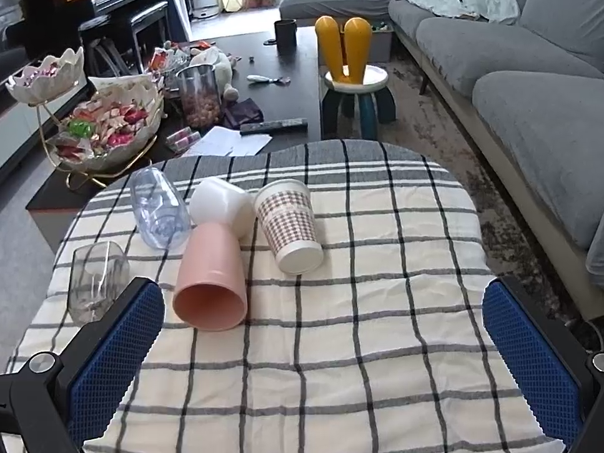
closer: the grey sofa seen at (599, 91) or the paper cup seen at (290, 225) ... The paper cup
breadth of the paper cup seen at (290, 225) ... 5.9 centimetres
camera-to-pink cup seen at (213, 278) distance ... 32.4 centimetres
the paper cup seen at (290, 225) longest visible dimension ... 10.7 centimetres
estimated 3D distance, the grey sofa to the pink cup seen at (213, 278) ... 118.2 centimetres
